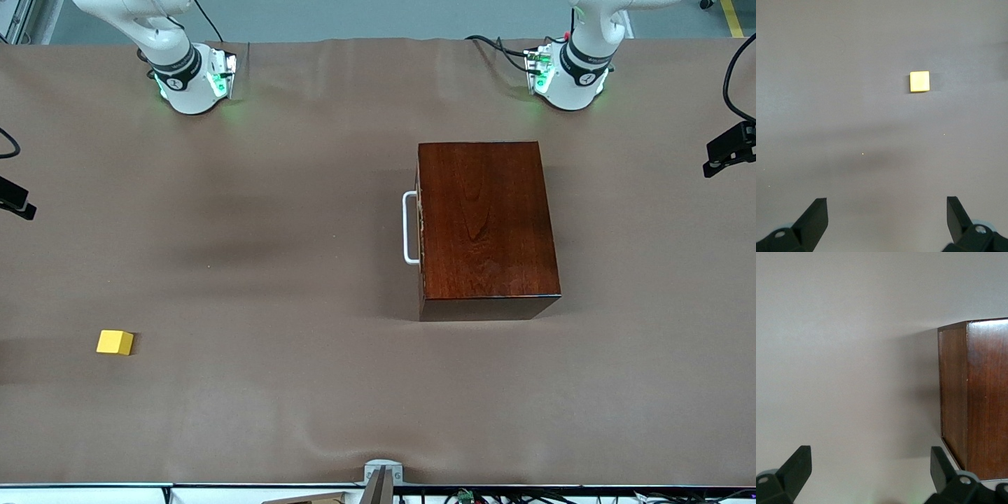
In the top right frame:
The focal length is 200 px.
> Q: fingertip offset to the yellow block seen at (x=920, y=81) in gripper frame? Roughly is fine. Write numbers in words.
right three inches / up five inches / forward fifteen inches
